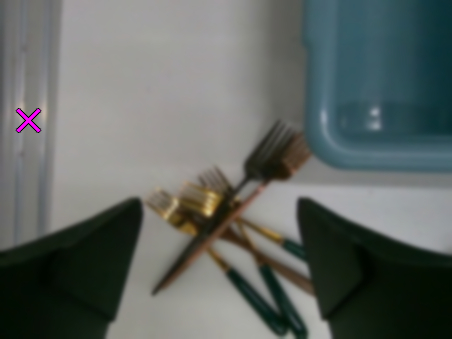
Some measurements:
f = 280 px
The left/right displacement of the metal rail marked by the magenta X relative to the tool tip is 0.226 m left.
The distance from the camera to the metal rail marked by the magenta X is 0.318 m.
